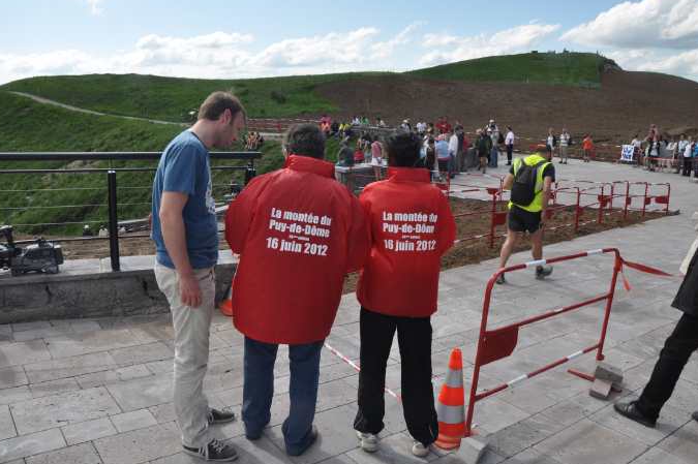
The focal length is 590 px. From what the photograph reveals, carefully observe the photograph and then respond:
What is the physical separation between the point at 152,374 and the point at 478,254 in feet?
20.4

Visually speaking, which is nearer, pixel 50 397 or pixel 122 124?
pixel 50 397

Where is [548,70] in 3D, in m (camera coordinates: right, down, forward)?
(26.57, -21.48, 78.54)

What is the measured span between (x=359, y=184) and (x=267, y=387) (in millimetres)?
14175

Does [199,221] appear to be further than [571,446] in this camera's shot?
No

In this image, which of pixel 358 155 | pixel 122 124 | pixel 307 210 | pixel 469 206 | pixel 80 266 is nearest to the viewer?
pixel 307 210

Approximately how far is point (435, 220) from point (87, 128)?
51373 mm

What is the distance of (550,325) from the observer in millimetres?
6126

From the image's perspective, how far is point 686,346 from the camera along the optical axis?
3904 millimetres

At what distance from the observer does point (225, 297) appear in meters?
5.95

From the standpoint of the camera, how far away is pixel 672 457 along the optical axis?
3.70 metres

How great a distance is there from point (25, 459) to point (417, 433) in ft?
7.17

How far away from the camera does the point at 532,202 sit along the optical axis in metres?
7.27

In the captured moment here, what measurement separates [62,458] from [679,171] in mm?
27340

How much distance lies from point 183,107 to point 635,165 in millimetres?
44579

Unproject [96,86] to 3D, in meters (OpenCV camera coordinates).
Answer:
(-32.82, -18.97, 76.36)

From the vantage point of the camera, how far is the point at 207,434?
3.30 metres

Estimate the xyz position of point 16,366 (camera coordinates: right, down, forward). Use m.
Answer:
(-2.45, 0.99, 4.31)

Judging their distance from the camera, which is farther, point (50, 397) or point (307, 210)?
point (50, 397)

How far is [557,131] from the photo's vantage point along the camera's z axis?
41.2 metres

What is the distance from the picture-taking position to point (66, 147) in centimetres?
4611

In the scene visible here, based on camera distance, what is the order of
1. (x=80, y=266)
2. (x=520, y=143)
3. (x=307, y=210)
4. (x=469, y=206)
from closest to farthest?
(x=307, y=210) < (x=80, y=266) < (x=469, y=206) < (x=520, y=143)

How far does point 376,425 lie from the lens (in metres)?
3.50
